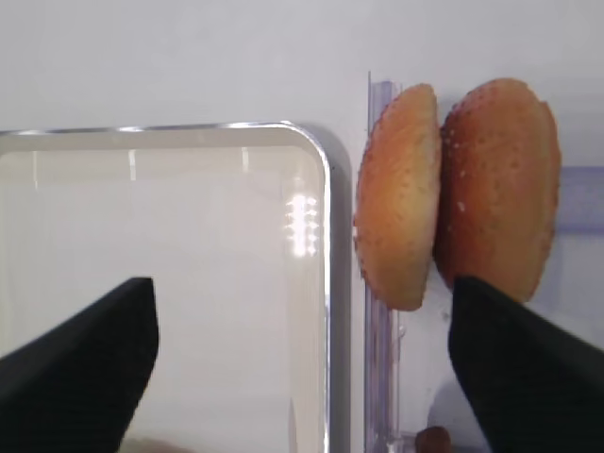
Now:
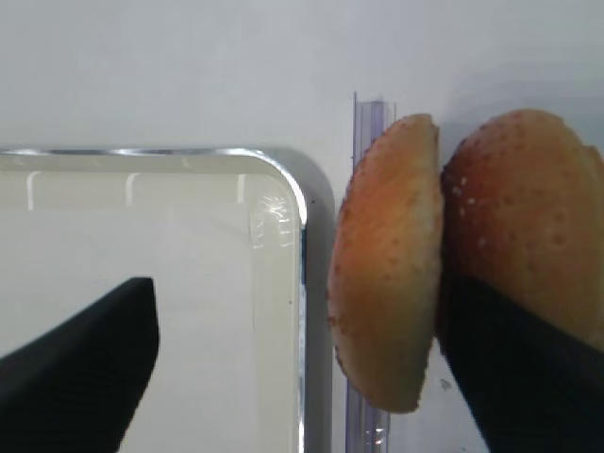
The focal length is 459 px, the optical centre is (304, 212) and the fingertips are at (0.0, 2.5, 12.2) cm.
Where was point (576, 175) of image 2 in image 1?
[530, 119]
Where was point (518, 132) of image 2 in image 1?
[492, 92]
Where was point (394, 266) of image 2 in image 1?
[406, 187]
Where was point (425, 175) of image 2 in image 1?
[428, 124]
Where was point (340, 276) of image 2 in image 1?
[365, 202]
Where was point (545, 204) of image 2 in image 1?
[507, 140]
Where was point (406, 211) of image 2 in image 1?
[414, 149]
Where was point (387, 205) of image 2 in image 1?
[400, 146]
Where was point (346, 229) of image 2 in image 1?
[369, 168]
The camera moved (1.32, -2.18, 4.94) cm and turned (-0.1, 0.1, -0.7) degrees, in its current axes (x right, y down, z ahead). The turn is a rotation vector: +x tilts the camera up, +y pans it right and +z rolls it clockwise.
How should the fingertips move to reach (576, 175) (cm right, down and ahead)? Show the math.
In image 1: (530, 119)
Lens distortion: small
Corrected for the turn = (530, 119) rotated by (0.1, -0.1, 0.7) degrees = (530, 121)
Parallax in y = 121 - 175 = -54 px
Pixels from centre = 121 - 212 = -91 px
Depth = (focal length · move down - pixels from centre · move ahead) / parallax = (459 · (-2.18) - (-91) · 4.94) / (-54) = (-1000.62 - (-449.54)) / (-54) = -551.08 / (-54) = 10.2 cm
Right of the camera = (x - centre x) · depth / focal length = (576 - 304) · 10.2 / 459 = 6.0 cm
Down from the camera = (y - centre y) · depth / focal length = (175 - 212) · 10.2 / 459 = -0.8 cm
From the fingertips = (right, down, depth) - fingertips = (6.0, -0.8, 10.2) - (0.0, 2.5, 12.2) = (6.0, -3.3, -2.0) cm
Would closing now pinch that exact spot? no
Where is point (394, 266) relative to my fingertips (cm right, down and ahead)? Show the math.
In image 1: (406, 187)
Lens distortion: small
Corrected for the turn = (406, 187) rotated by (0.1, -0.1, 0.7) degrees = (405, 187)
Parallax in y = 187 - 266 = -79 px
Pixels from centre = 187 - 212 = -25 px
Depth = (focal length · move down - pixels from centre · move ahead) / parallax = (459 · (-2.18) - (-25) · 4.94) / (-79) = (-1000.62 - (-123.5)) / (-79) = -877.12 / (-79) = 11.1 cm
Right of the camera = (x - centre x) · depth / focal length = (394 - 304) · 11.1 / 459 = 2.2 cm
Down from the camera = (y - centre y) · depth / focal length = (266 - 212) · 11.1 / 459 = 1.3 cm
From the fingertips = (right, down, depth) - fingertips = (2.2, 1.3, 11.1) - (0.0, 2.5, 12.2) = (2.2, -1.2, -1.1) cm
Would closing now pinch that exact spot? maybe
